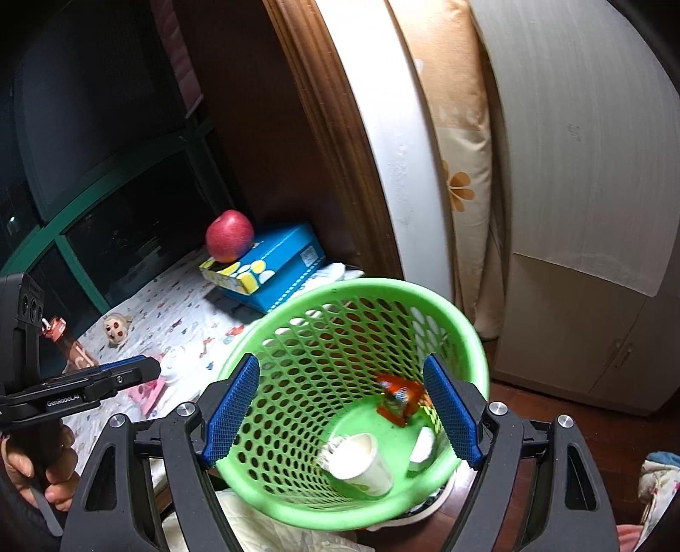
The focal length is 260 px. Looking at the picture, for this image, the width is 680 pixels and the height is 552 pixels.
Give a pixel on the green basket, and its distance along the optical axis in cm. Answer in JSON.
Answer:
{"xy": [272, 501], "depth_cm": 14.2}

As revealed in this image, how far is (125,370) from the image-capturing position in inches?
5.33

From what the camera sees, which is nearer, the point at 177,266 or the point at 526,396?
the point at 526,396

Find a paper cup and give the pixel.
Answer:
[361,460]

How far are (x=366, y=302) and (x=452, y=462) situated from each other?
217 mm

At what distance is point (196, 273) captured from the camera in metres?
0.730

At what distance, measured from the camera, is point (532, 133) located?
0.272 m

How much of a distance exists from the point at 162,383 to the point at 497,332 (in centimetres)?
99.6

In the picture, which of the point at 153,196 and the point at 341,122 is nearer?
the point at 341,122

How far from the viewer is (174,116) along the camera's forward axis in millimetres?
654

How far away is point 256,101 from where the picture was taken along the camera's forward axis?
323 millimetres

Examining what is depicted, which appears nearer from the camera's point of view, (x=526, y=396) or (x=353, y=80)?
(x=353, y=80)

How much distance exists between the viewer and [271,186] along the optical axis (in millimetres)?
450

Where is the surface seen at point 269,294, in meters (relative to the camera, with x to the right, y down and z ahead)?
(-0.110, 0.008, 0.400)

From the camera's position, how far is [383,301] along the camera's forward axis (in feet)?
1.008

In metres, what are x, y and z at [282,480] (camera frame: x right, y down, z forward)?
(-0.060, 0.201, 0.216)

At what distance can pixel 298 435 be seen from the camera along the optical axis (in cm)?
33.4

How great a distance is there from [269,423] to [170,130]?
0.981 metres

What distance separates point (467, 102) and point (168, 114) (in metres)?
0.945
